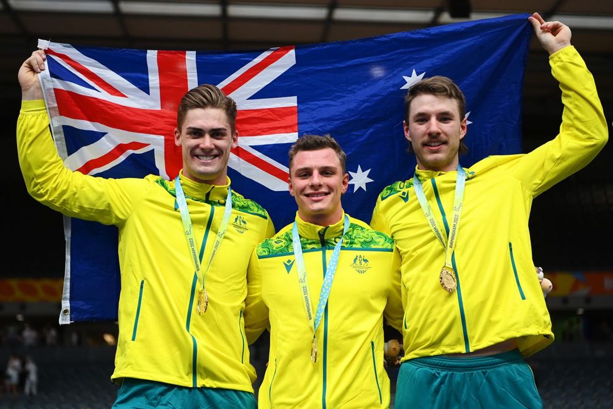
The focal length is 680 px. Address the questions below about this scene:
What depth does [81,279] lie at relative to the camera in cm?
391

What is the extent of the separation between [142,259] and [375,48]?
2015mm

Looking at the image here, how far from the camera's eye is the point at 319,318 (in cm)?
300

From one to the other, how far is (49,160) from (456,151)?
203cm

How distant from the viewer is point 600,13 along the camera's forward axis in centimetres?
1058

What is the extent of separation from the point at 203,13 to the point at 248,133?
6.82 meters

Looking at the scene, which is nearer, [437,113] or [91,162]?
[437,113]

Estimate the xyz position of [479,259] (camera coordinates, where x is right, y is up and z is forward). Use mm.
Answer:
(791, -251, 3131)

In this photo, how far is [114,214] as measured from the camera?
3430 millimetres

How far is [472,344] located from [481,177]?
2.76 ft

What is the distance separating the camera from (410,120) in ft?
11.4

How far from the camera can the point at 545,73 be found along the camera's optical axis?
13688 millimetres

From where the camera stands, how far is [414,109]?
3.43 metres

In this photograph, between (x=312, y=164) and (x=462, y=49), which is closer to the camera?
(x=312, y=164)

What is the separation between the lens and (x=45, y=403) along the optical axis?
1410 cm

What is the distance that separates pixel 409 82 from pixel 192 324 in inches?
79.2

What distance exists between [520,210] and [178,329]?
1.71 meters

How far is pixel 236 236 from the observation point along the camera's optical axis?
3.43m

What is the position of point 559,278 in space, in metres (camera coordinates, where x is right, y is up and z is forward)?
(6.54, -1.93, 17.70)

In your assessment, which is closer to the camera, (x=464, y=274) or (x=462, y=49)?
(x=464, y=274)

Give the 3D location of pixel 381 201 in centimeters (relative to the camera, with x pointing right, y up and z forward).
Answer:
(40, 2, 362)
